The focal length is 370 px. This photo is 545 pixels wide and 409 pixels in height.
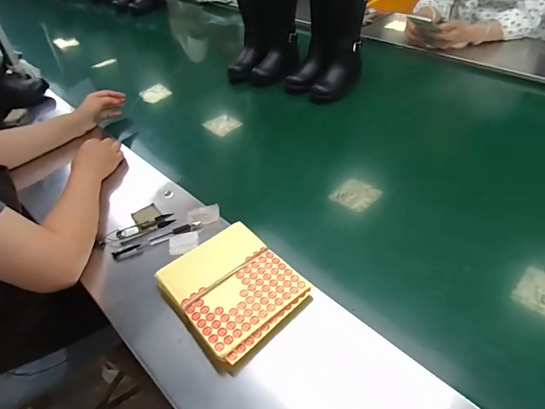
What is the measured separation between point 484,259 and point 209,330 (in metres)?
1.239

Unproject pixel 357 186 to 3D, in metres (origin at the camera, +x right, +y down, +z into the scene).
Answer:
(0.369, -0.077, 1.626)

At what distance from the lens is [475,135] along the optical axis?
1.330 meters

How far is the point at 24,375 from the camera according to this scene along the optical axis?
0.644 metres

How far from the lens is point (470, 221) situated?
1.403 m

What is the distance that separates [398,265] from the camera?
1560mm

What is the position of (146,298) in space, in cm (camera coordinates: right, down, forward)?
(-19.1, 14.3, 55.9)

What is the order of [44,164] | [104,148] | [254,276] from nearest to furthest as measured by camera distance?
[254,276] → [104,148] → [44,164]

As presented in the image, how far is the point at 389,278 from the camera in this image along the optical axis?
62.18 inches

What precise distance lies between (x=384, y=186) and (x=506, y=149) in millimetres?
446

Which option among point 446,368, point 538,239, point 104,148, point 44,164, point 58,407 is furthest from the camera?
point 446,368

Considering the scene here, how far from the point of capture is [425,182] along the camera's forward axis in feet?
4.776

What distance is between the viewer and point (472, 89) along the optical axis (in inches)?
48.74

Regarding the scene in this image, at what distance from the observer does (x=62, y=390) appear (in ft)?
3.557

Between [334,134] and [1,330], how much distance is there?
3.833 ft

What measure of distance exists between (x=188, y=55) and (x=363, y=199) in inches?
68.68

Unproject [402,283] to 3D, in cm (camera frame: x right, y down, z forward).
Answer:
(53.1, 32.4, 154.6)

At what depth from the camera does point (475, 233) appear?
1394 millimetres

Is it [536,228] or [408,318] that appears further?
[408,318]

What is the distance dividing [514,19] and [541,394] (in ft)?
3.739

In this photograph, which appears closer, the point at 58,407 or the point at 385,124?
the point at 58,407

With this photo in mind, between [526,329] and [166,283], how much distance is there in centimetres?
126.9

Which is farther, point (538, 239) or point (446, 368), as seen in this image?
point (446, 368)
